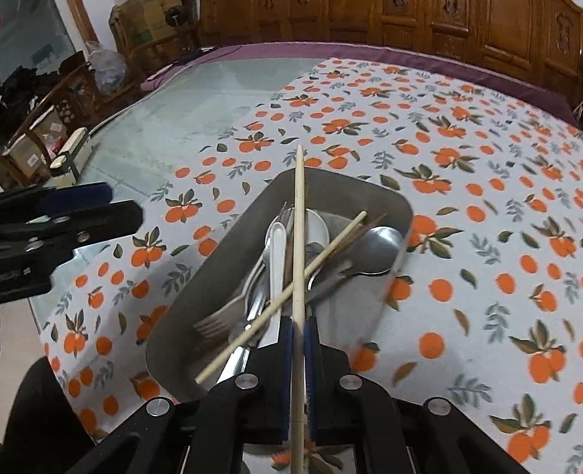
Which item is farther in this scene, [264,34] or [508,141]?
[264,34]

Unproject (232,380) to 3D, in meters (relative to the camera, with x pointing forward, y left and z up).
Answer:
(0.076, 0.018, -0.042)

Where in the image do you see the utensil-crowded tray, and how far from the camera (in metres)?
[226,263], 0.222 metres

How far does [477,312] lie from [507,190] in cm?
17.1

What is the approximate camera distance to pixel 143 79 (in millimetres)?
1391

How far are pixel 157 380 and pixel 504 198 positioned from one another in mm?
372

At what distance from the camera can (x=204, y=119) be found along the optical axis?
49.8cm

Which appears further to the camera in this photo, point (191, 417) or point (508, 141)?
point (508, 141)

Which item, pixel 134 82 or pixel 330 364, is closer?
pixel 330 364

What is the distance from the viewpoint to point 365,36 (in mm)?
1017

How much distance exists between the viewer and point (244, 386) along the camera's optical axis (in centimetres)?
7.4

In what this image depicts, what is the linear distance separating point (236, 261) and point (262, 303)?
1.60 inches

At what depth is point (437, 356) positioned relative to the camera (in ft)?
0.585

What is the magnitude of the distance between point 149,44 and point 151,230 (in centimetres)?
169.8

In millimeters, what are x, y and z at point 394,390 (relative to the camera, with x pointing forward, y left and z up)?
(171, -73, -107)

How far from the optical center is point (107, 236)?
0.412 ft

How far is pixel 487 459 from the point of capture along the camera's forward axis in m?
0.040

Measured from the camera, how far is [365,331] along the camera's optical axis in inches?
7.95
